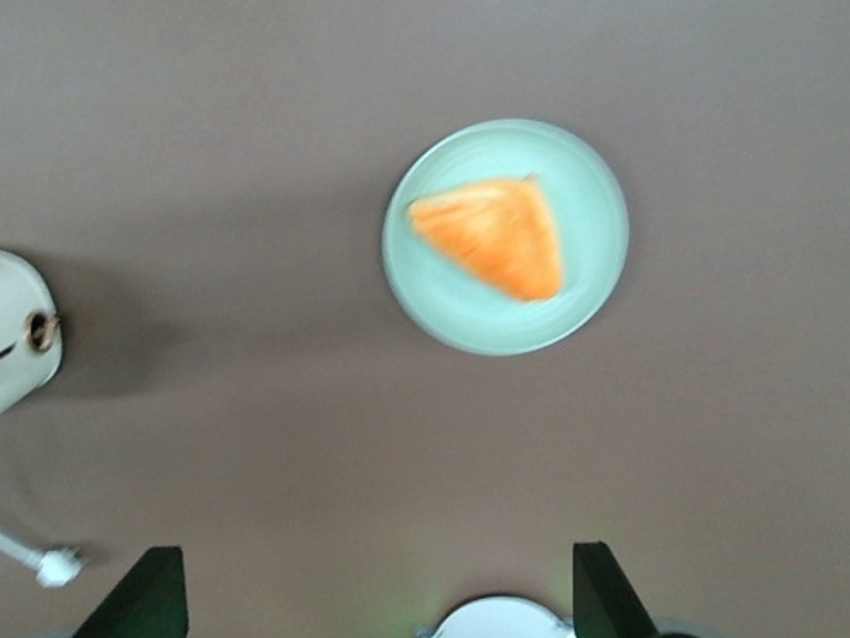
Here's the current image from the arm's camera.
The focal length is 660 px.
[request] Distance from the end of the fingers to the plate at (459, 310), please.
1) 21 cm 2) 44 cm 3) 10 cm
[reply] 2
